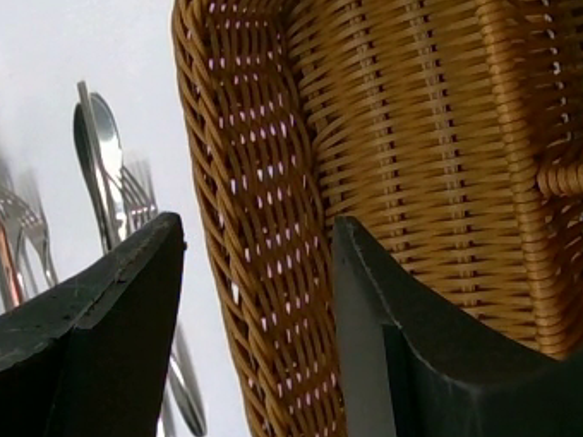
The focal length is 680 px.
Q1. From where this photo was taken, how far away is the surface at <369, 72>? A rough figure will do.
A1. 269 millimeters

Q2. Judging from the image, how far is the surface at <408, 187> from the surface at <47, 309>? A rough figure will do.
A2. 201 millimeters

Q3. Estimate how far the surface at <84, 429> lies from the surface at <369, 72> in the physical scene. A rough figure will do.
A3. 211 millimeters

